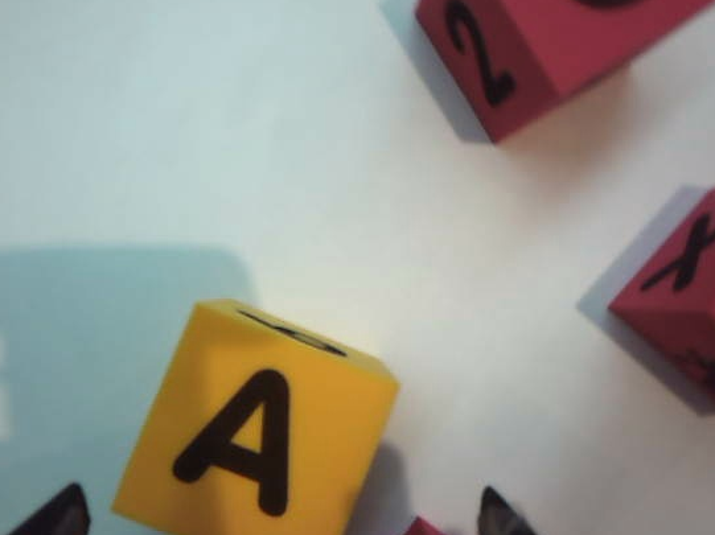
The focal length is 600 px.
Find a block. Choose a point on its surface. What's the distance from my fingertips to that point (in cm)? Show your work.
Where the fingertips would meet: at (279, 508), depth ≈ 9.5 cm
Block: at (249, 465), depth ≈ 13.2 cm
Forward = object depth − fingertip depth = 13.2 − 9.5 = 3.7 cm
Right of the fingertips ≈ -1.0 cm
Down from the fingertips ≈ 0.6 cm
Distance = √(forward² + right² + down²) = √(3.7² + (-1.0)² + 0.6²) = 3.9 cm
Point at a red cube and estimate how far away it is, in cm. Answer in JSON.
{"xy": [686, 300], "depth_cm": 14.9}
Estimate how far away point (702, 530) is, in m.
0.184
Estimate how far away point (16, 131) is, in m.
0.185
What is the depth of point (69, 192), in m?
0.185
